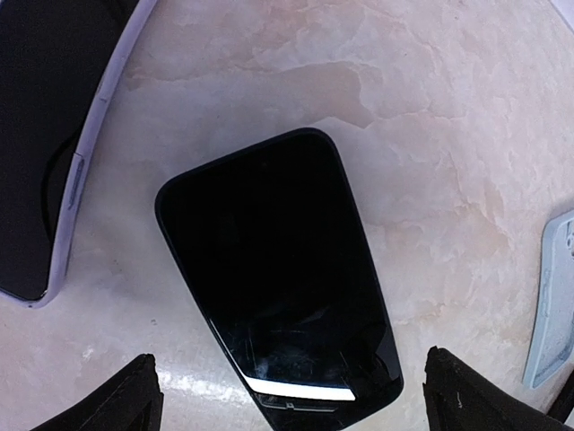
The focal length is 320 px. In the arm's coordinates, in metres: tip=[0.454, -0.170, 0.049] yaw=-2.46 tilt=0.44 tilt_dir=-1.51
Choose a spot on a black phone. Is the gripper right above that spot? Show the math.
Black phone: at (262, 226)
Where the gripper would land: (272, 334)
Error right in the image ≈ -0.003 m
Error up in the image ≈ 0.045 m
Image right, in the arm's axes = (cos(yaw), sin(yaw)) = (cos(-2.46), sin(-2.46)) = (-0.777, -0.630)
Image up, in the arm's axes = (-sin(yaw), cos(yaw)) = (0.630, -0.777)
Move = error right · image right + error up · image up = -0.003 · (-0.777, -0.630) + 0.045 · (0.630, -0.777) = (0.031, -0.033) m
Target = tip + move = (0.454, -0.170) + (0.031, -0.033) = (0.485, -0.203) m
Distance to move = √(0.031² + (-0.033)²) = 0.045 m
Lined up (within 0.02 m)? 0.045 ≥ 0.02, so no
